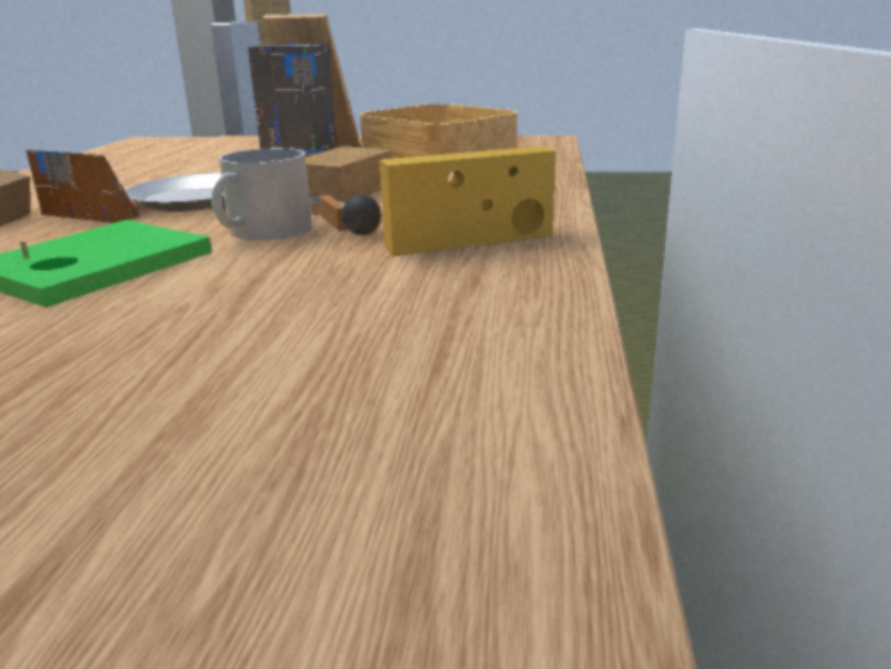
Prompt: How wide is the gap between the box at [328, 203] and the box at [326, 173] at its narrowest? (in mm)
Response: 51

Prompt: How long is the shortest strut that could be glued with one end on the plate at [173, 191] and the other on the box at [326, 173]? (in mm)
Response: 42

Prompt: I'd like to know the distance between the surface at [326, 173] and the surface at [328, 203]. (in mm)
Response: 95

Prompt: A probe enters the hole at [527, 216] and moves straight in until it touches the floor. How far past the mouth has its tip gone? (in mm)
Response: 18

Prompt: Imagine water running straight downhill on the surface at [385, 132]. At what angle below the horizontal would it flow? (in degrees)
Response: 90

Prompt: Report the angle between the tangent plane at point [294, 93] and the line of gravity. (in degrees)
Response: 0

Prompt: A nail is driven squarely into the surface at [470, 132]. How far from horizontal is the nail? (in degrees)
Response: 0

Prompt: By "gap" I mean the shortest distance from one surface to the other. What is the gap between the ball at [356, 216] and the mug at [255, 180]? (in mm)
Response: 41

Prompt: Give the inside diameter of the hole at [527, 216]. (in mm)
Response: 35

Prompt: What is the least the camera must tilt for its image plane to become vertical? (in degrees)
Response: 24

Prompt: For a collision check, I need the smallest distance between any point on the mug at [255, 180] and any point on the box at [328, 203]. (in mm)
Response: 17

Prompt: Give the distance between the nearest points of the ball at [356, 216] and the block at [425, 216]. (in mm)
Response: 35

